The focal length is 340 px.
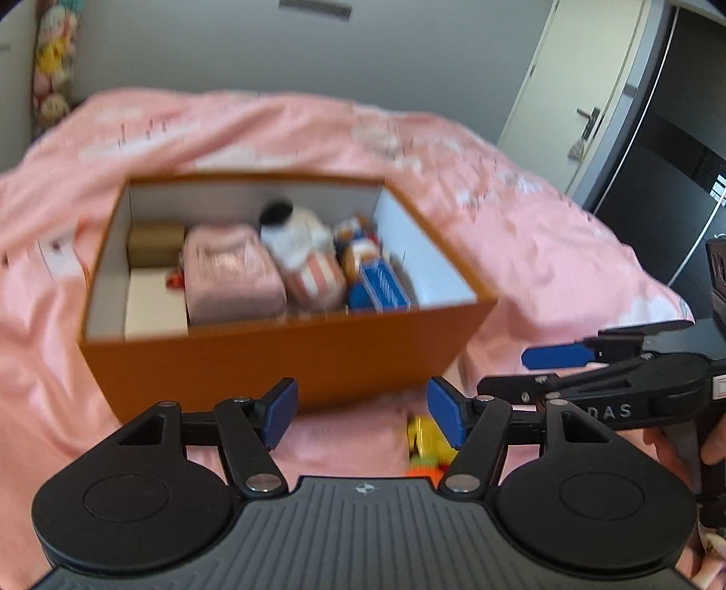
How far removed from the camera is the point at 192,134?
1.454ft

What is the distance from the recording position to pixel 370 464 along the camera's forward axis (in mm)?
250

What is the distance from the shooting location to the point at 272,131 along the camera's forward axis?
1.709 ft

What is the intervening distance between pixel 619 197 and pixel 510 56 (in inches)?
51.69

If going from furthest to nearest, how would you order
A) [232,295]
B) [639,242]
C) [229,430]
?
[639,242] → [232,295] → [229,430]

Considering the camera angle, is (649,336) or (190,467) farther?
(649,336)

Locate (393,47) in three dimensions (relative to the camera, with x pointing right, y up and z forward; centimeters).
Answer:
(18.4, 160.1, 167.1)

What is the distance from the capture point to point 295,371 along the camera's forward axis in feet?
0.703

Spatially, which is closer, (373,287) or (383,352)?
(383,352)

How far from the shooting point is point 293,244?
32.4cm

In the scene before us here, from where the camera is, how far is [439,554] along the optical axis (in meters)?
0.041

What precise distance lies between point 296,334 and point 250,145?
0.434 metres

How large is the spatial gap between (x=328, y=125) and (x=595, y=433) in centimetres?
66.2

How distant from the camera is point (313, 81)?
1.697 meters

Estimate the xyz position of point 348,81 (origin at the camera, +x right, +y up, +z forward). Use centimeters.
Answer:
(-9.5, 137.1, 176.0)

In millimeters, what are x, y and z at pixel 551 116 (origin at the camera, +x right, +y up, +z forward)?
(1357, 1356, 1898)

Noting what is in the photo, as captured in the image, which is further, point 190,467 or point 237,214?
point 237,214

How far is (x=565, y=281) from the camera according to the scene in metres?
0.351

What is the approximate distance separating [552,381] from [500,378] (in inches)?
1.49

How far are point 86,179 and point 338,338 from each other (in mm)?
417

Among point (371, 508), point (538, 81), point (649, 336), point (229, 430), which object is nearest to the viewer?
point (371, 508)

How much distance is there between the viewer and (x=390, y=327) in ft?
0.730

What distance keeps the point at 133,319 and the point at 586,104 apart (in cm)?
256.4
